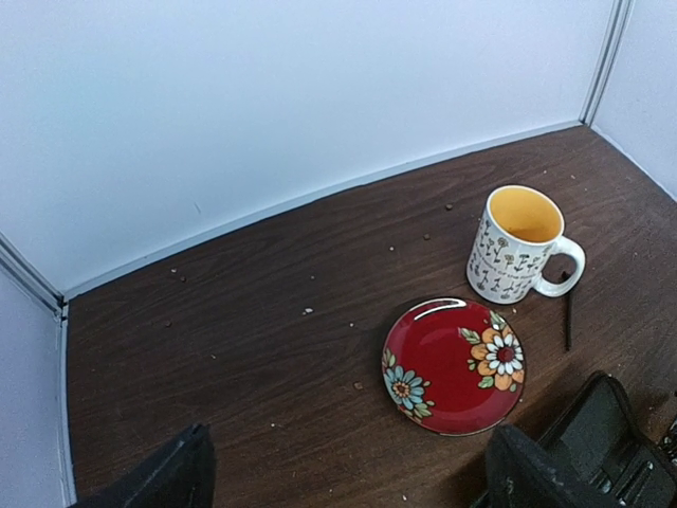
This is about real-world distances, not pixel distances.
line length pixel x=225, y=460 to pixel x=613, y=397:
41.9 cm
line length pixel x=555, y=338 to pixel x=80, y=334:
64.4 cm
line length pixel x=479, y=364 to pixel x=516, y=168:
38.0 cm
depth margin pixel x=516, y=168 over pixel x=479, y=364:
20.8 cm
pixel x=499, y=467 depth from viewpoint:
8.2 cm
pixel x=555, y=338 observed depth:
37.5 cm
